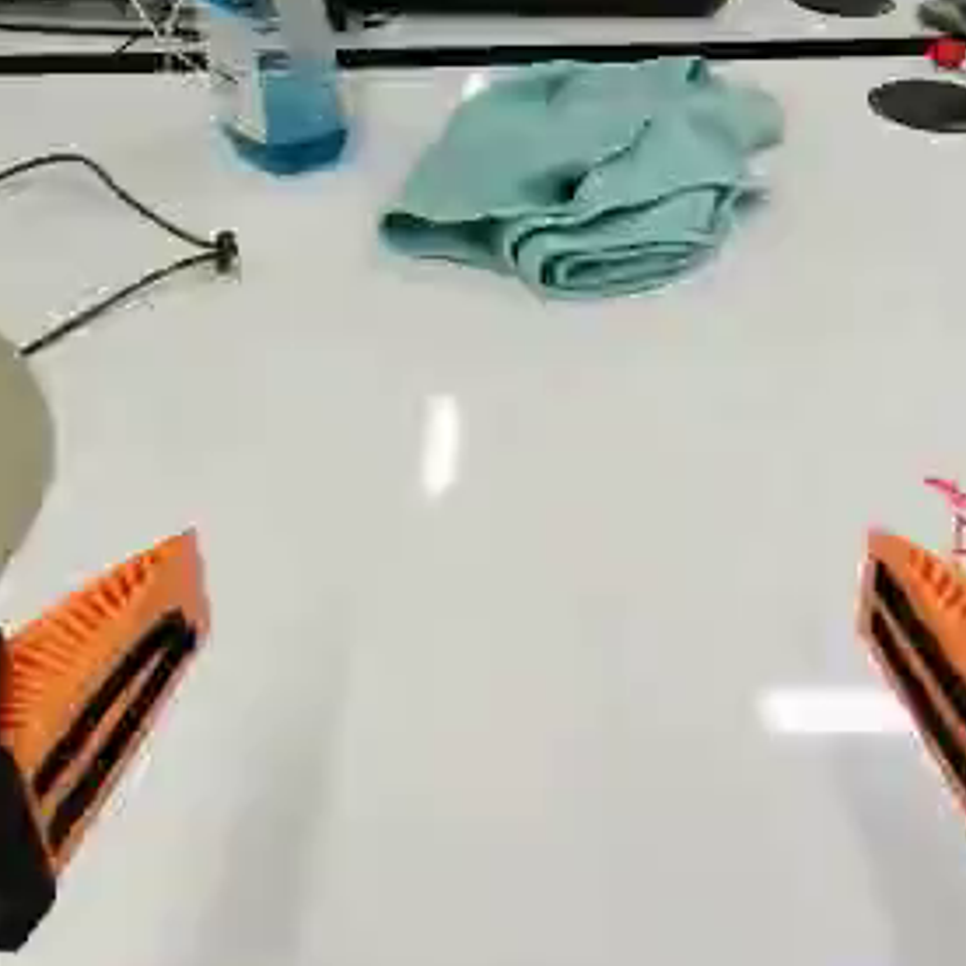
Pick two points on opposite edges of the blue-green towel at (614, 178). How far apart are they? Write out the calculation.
Physical size ≈ 18.5 cm
Opposite edges: (411, 178), (750, 178)
Size in the image = 750 − 411 = 339 px
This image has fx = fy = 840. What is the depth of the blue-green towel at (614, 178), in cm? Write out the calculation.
Depth = focal length × physical size ÷ size in the image = 840 × 18.5 ÷ 339 = 45.8 cm
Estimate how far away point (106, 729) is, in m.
0.143
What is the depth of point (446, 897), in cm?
20.2
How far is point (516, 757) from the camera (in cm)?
22.8
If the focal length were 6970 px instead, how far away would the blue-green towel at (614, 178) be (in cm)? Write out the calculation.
Depth = focal length × physical size ÷ size in the image = 6970 × 18.5 ÷ 339 = 380.4 cm
